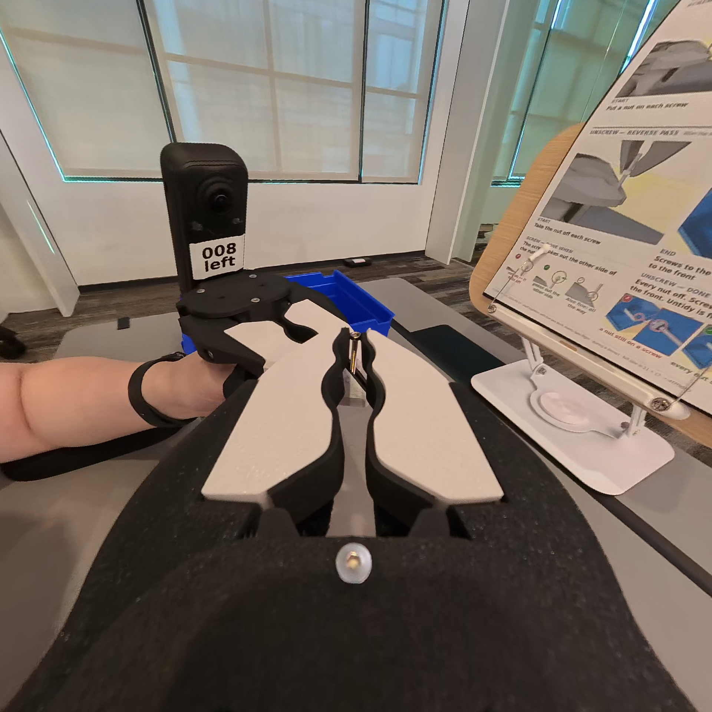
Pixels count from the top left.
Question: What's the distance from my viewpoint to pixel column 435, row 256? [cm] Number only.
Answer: 354.6

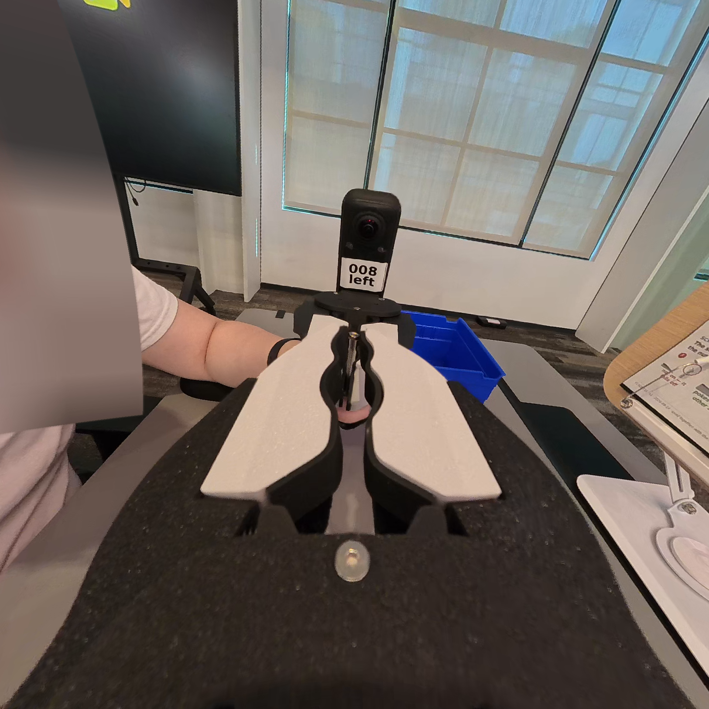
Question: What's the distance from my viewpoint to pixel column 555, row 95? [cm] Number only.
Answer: 234.2

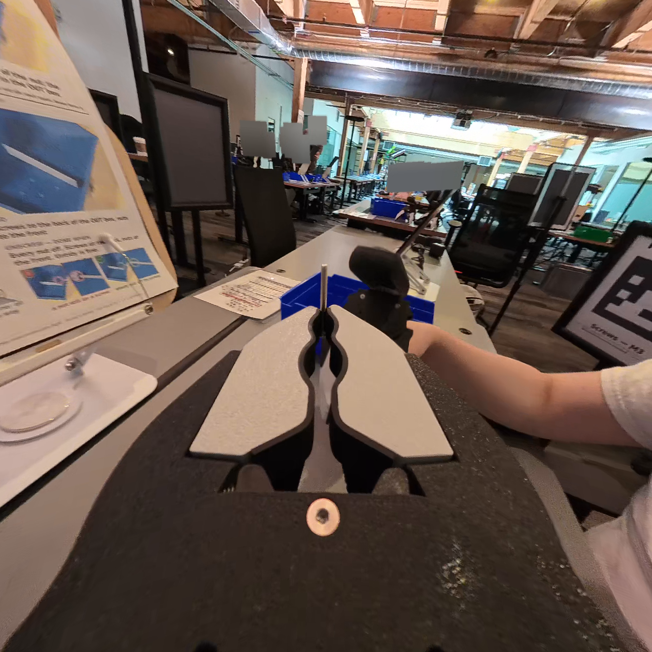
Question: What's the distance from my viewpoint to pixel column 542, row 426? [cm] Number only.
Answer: 39.3

